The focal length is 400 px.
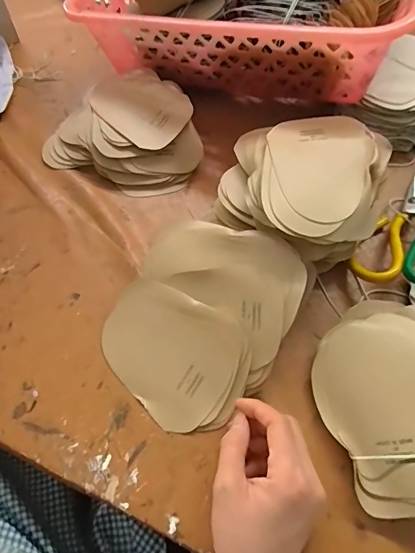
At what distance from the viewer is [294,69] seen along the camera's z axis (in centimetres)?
44.5

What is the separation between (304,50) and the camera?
41.6 cm

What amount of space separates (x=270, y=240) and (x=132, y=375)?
18.6 cm

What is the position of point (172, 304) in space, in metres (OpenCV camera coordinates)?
(-0.035, 0.026, 0.390)

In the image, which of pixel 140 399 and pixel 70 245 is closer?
pixel 140 399

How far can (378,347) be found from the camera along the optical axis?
1.209 feet

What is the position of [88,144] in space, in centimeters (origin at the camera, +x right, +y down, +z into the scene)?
(-14.7, -16.3, 47.4)

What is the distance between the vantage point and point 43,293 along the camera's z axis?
1.376ft

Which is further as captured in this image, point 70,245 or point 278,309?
point 70,245

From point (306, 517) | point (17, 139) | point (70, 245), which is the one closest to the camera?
point (306, 517)

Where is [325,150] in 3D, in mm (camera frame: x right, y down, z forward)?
(115, -125, 399)

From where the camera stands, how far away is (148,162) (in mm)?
475

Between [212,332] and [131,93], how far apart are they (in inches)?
13.00

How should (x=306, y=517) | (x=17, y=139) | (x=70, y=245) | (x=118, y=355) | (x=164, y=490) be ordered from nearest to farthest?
1. (x=306, y=517)
2. (x=164, y=490)
3. (x=118, y=355)
4. (x=70, y=245)
5. (x=17, y=139)

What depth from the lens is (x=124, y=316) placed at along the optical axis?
40.2 centimetres

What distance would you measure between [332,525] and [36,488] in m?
0.31

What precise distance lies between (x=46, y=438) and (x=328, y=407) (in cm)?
25.6

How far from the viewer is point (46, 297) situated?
0.42 metres

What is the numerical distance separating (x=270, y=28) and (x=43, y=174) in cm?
31.6

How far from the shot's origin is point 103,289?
16.76 inches

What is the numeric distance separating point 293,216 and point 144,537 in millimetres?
358

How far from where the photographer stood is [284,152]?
15.80 inches

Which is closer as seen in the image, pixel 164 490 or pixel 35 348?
pixel 164 490
